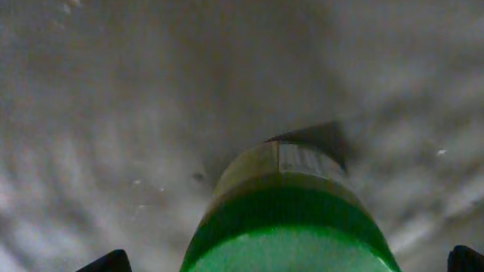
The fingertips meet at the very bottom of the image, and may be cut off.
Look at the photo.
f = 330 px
- How far apart are the jaw tips and the green-lidded jar at pixel (289, 269)?
- Approx. 1.9 cm
